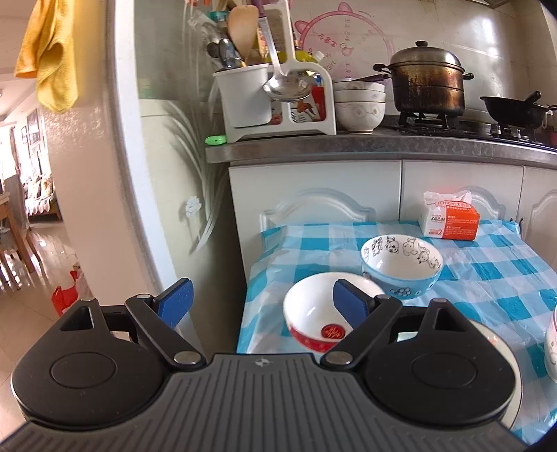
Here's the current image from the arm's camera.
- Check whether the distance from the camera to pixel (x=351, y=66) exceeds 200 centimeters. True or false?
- false
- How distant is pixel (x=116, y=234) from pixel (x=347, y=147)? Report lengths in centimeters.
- 46.7 centimeters
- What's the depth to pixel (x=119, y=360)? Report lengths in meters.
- 0.050 meters
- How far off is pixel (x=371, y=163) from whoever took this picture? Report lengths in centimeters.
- 51.4 centimeters
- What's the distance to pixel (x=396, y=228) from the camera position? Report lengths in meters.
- 0.510 meters
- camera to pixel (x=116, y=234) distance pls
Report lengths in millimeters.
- 394 millimeters
